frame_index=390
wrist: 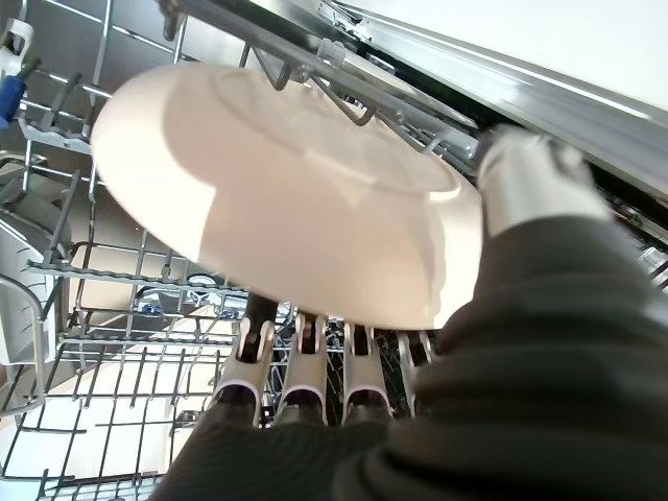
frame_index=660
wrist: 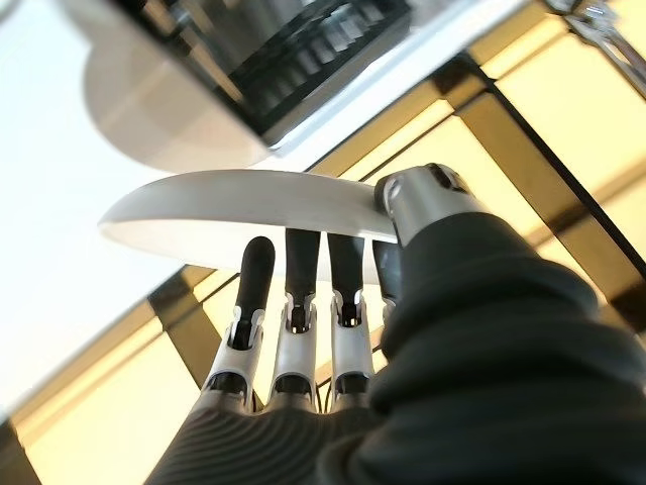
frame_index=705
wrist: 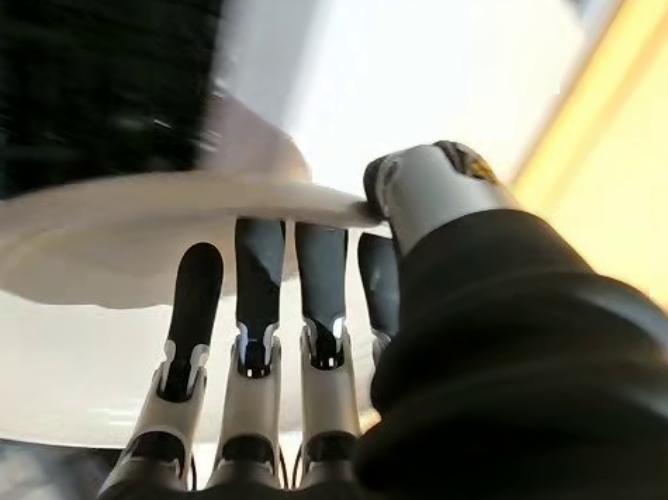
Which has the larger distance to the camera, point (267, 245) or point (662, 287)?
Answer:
Point (662, 287)
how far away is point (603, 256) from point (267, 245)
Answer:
28.5 in
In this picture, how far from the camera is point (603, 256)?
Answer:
27.8 in
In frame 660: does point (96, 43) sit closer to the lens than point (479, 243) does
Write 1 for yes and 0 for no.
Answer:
0
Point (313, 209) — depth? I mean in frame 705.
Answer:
4.2 in
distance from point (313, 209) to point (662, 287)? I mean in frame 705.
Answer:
29.4 in
